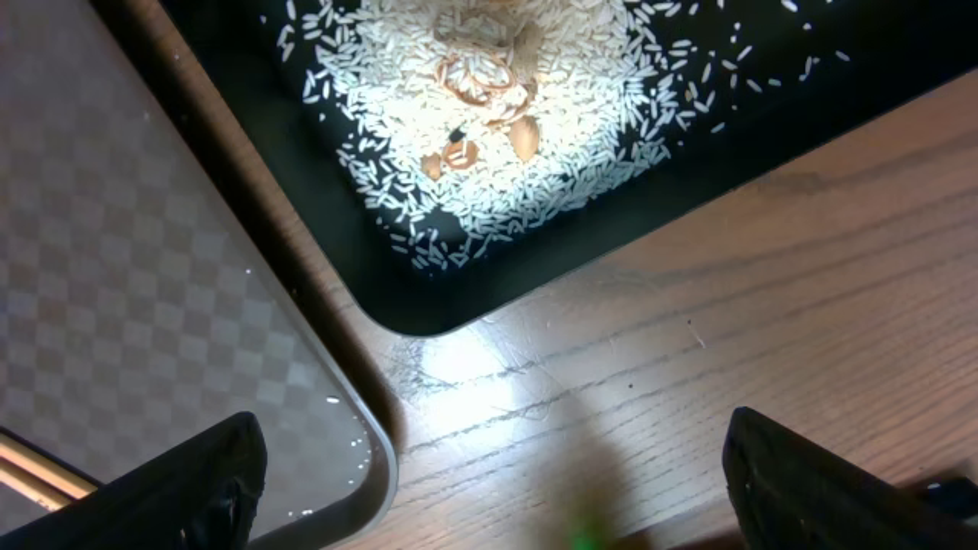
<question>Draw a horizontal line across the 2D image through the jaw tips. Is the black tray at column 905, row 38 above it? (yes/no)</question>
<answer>Yes.</answer>
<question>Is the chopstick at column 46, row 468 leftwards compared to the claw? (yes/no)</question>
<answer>Yes.</answer>
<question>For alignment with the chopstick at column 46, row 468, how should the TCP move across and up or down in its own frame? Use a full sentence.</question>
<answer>Aligning the claw with the chopstick at column 46, row 468 in the tool frame takes 21.7 cm left and 11.8 cm down.</answer>
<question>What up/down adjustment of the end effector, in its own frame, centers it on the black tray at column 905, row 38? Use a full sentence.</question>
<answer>For the arm to point straight at the black tray at column 905, row 38, its up/down shift in the gripper's own frame is 7.4 cm up.</answer>
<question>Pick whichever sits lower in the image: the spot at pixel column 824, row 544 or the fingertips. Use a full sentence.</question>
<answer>The spot at pixel column 824, row 544 is lower in the image.</answer>
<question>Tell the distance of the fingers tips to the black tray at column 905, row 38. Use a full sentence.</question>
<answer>The gap from the gripper tips to the black tray at column 905, row 38 is around 21.8 cm.</answer>
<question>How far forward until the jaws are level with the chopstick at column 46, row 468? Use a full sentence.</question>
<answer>Only counting the approach direction, the chopstick at column 46, row 468 is forward of the fingertip plane by 10.7 cm.</answer>
